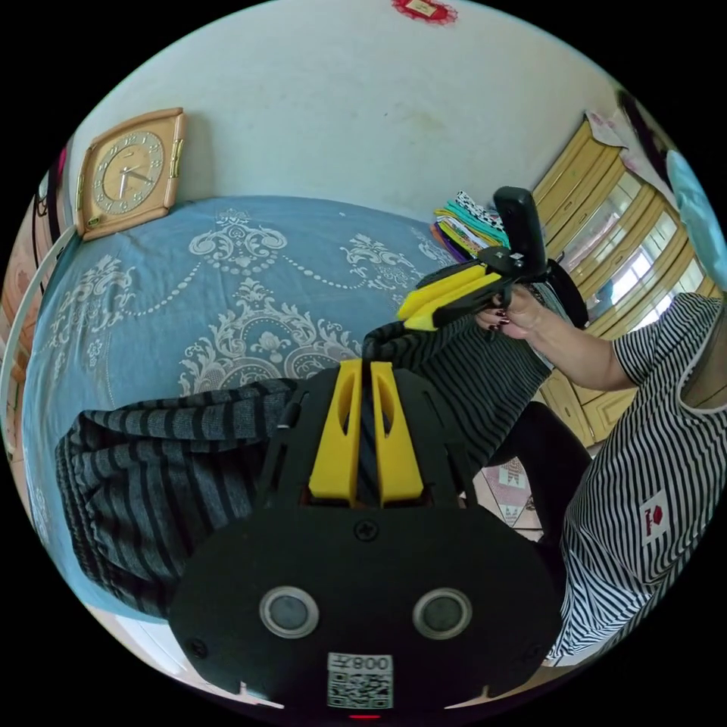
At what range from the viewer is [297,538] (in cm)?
4.4

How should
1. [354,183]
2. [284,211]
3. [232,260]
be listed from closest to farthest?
[232,260] → [284,211] → [354,183]

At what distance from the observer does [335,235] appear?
65.5cm

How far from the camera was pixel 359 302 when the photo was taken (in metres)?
0.53

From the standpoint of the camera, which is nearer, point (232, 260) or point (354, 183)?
point (232, 260)

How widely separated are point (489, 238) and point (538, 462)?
0.96m

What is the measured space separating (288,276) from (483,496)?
57.01 inches

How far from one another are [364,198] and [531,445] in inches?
51.44

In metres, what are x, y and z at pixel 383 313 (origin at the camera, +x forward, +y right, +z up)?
(0.547, 0.039, 0.149)

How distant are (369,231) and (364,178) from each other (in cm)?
36.8

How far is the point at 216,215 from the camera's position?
1.625 feet

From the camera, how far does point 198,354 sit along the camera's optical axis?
1.010 feet

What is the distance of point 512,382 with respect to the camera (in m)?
0.58

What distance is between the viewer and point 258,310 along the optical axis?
40.3 centimetres

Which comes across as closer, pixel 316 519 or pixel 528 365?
pixel 316 519

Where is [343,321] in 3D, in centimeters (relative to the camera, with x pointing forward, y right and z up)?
(47.8, -5.8, 11.1)

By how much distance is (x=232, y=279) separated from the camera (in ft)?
1.34

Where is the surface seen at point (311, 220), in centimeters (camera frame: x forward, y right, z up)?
(65.5, -21.1, 54.9)

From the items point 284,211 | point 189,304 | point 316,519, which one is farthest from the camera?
point 284,211

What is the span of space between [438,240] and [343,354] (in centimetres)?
103.9

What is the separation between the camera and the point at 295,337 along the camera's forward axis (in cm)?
40.9

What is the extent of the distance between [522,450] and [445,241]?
3.478 ft
